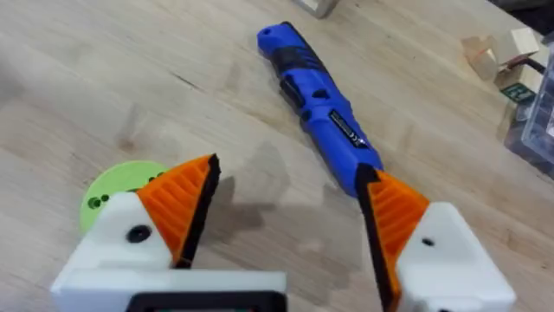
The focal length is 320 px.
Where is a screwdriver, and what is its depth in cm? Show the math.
Location: (319, 109)
Opposite edges: (300, 118), (339, 92)
Size in pixels = sqrt((339 - 300)^2 + (118 - 92)^2) = 47 px
Real size: about 4.6 cm
Depth = focal length * real size / size in pixels = 320 * 4.6 / 47 = 31.3 cm
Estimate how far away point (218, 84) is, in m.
0.329
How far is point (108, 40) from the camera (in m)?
0.315
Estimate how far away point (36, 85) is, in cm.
29.2
